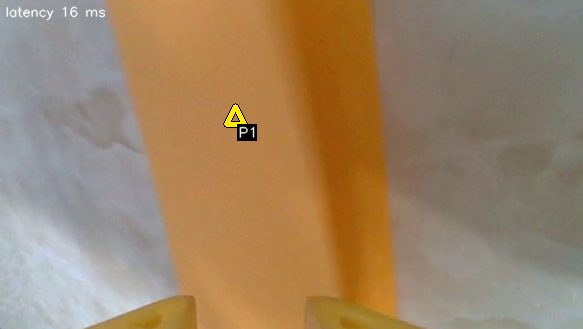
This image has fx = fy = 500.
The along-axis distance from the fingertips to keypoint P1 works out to 55 mm.
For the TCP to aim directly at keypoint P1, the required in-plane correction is 4 mm to the left and 18 mm up.
